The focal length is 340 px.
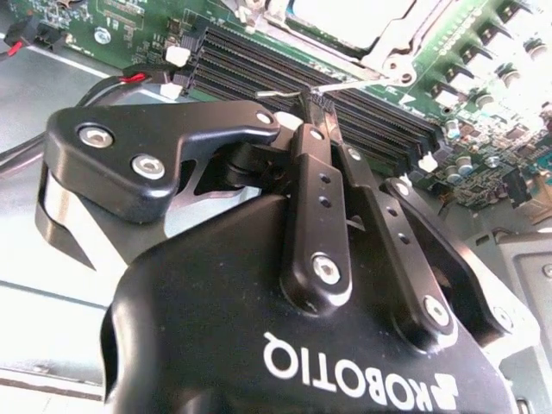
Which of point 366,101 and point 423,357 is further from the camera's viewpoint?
point 366,101

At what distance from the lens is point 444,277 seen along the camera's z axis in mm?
104

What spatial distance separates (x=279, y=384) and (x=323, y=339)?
0.01 m

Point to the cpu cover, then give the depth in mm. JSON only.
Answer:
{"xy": [390, 51], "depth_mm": 148}

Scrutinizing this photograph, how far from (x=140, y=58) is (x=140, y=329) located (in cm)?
14.3

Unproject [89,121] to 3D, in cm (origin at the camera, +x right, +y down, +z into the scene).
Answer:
(-4.5, -2.0, 8.3)

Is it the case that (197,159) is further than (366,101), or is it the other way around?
(366,101)

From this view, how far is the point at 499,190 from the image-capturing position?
21.8 centimetres

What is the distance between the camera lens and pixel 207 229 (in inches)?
3.03

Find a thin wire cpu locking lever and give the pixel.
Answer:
[354, 84]

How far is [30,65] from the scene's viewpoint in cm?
16.1

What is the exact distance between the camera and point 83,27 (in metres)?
0.15

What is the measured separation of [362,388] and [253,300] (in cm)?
2.6

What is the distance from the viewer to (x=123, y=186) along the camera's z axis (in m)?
0.07

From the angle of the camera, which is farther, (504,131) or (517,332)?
(504,131)

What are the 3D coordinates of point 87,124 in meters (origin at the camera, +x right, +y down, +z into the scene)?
(-0.045, -0.019, 0.082)

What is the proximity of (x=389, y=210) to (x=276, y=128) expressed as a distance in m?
0.05

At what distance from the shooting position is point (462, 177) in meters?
0.21

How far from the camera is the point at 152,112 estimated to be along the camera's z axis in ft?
0.32
